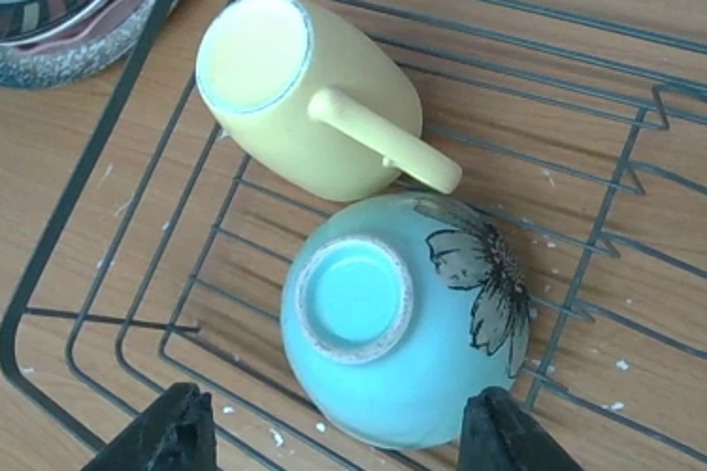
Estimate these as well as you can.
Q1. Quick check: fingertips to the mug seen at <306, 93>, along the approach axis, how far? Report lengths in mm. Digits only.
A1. 207

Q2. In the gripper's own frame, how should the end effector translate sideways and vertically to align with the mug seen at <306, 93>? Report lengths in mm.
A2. left 14 / down 41

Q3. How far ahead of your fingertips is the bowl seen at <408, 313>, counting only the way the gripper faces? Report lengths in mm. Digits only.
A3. 160

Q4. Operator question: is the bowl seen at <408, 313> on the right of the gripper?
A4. Yes.

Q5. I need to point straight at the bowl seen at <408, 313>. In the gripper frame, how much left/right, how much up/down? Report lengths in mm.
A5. right 27 / down 115

